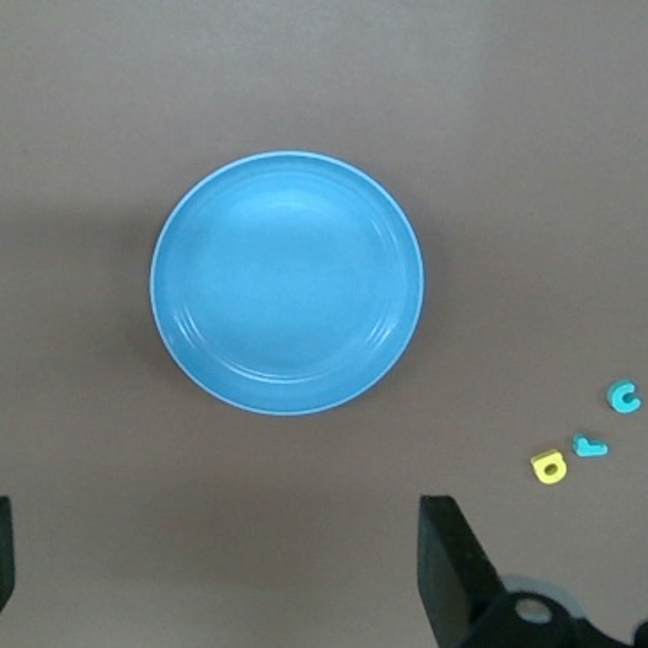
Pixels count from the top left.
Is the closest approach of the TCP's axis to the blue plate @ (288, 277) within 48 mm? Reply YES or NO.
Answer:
YES
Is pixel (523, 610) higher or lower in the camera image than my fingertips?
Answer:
lower
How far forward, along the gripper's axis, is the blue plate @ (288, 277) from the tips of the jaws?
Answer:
357 mm
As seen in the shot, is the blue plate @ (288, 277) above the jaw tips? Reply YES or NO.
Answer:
YES
